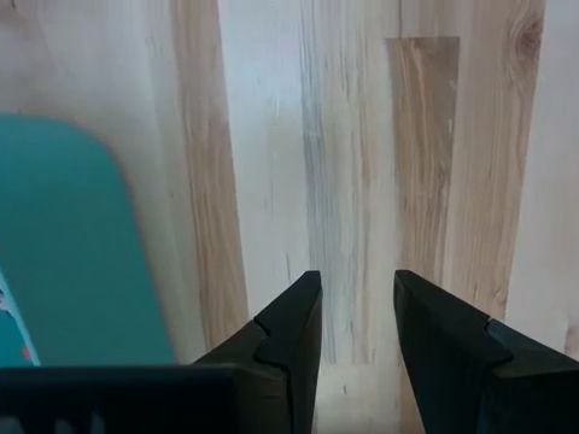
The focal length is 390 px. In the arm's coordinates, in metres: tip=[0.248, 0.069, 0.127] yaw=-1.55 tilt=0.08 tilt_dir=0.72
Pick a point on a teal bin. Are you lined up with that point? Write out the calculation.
Teal bin: pixel (30, 175)
Where the gripper would land: (351, 190)
Error right in the picture ~ -0.132 m
Error up in the picture ~ 0.024 m
Picture right, in the arm's axes = (cos(yaw), sin(yaw)) = (cos(-1.55), sin(-1.55)) = (0.021, -1.000)
Picture up, in the arm's axes = (-sin(yaw), cos(yaw)) = (1.000, 0.021)
Move = error right * picture right + error up * picture up = -0.132 * (0.021, -1.000) + 0.024 * (1.000, 0.021) = (0.021, 0.133) m
Target = tip + move = (0.248, 0.069) + (0.021, 0.133) = (0.269, 0.202) m
Distance to move = sqrt(0.021**2 + 0.133**2) = 0.135 m
Lined up (within 0.02 m)? 0.135 >= 0.02, so no
